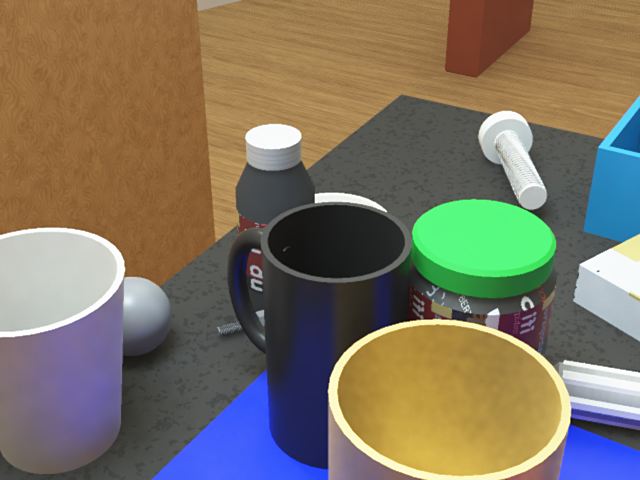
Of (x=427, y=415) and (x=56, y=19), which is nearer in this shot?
(x=427, y=415)

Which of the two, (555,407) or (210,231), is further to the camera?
(210,231)

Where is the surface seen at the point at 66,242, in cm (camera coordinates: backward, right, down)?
(-43.5, -12.2, 0.1)

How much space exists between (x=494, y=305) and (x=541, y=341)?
4.0 cm

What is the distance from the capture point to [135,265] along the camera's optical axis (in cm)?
90.9

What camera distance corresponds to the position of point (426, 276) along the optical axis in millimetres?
402

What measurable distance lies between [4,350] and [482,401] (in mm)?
197

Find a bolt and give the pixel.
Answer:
(510, 149)

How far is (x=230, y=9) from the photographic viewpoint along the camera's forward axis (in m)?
3.377

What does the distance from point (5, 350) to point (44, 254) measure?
0.078 metres

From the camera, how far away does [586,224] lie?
60.2 centimetres

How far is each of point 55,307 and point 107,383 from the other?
59 mm

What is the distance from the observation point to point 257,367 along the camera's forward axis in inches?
19.27

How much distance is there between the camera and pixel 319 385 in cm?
39.9

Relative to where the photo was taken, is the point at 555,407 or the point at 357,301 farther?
the point at 357,301

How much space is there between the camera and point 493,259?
1.287 ft

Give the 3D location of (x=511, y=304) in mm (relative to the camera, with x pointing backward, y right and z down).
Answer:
(-394, 83, 28)

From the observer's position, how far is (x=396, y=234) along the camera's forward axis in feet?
1.343
